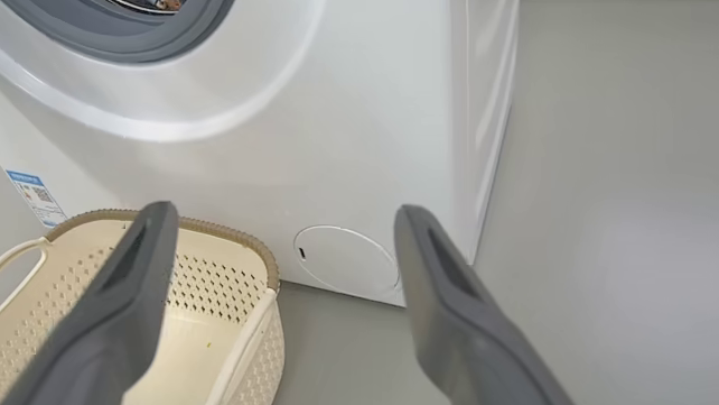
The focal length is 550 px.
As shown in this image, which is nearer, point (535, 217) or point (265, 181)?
point (265, 181)

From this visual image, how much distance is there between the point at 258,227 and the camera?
1.754 ft

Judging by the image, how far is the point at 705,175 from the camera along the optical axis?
65.7 centimetres

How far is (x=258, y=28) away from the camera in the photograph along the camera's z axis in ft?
1.279

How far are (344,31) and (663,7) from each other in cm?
77.2

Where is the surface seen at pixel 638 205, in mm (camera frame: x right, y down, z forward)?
(292, 0, 637)

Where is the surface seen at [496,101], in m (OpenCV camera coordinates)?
(0.141, -0.106, 0.592)

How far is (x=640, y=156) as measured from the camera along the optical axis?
690 mm

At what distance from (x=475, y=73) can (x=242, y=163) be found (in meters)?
0.207

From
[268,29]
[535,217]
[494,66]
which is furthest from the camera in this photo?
[535,217]

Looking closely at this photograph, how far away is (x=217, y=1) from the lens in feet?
1.250

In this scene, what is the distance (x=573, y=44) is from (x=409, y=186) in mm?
580

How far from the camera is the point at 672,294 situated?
1.821 feet

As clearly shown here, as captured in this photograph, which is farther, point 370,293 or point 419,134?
point 370,293

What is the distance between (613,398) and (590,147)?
0.322m

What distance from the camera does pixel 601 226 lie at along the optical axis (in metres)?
0.623

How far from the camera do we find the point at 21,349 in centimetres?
50.8

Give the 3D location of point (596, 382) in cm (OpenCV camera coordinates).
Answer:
(18.9, 14.3, 50.2)

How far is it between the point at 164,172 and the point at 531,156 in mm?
443

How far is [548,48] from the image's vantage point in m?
0.881

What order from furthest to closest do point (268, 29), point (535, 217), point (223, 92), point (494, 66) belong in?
point (535, 217) → point (494, 66) → point (223, 92) → point (268, 29)

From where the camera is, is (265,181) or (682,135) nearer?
(265,181)

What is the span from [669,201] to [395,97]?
0.402m
